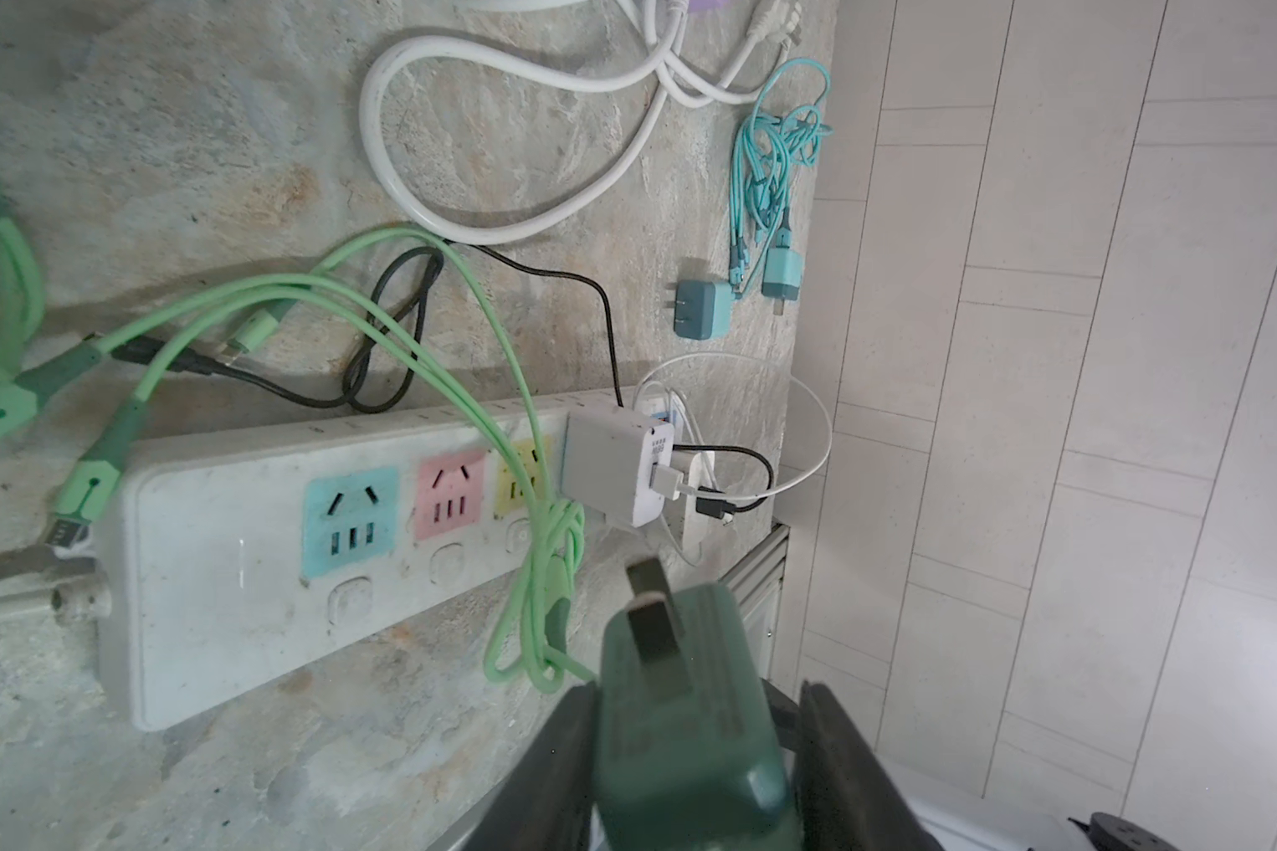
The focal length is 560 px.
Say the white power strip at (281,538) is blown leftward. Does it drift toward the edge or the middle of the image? the edge
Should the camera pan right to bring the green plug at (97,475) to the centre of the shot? no
